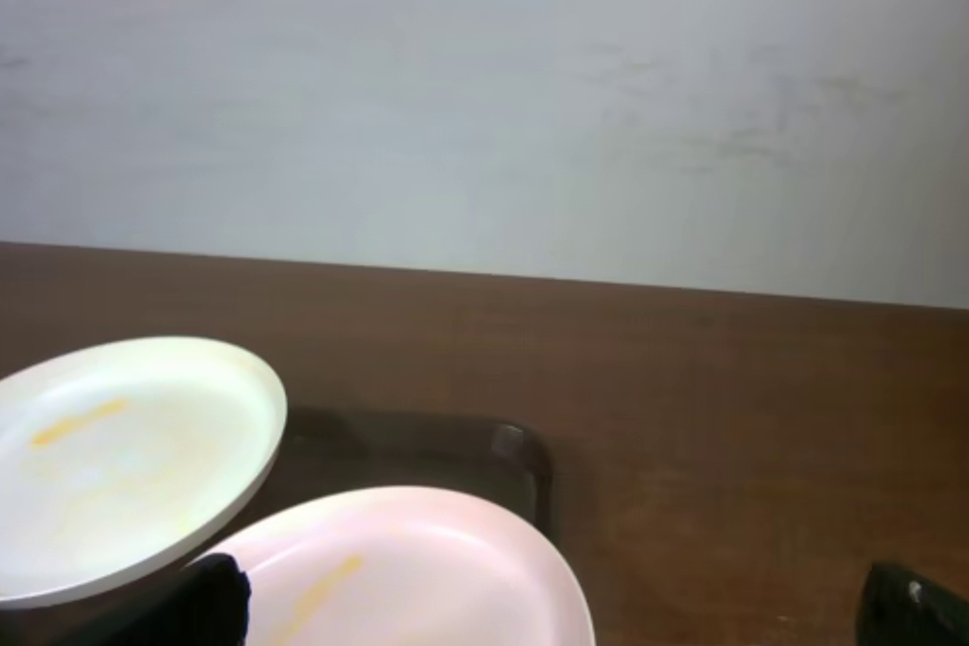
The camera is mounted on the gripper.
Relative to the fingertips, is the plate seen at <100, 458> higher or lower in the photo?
higher
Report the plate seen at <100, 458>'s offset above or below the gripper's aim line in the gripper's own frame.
down 131 millimeters
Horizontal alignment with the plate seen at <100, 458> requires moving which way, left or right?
left
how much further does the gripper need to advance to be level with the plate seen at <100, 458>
~228 millimeters
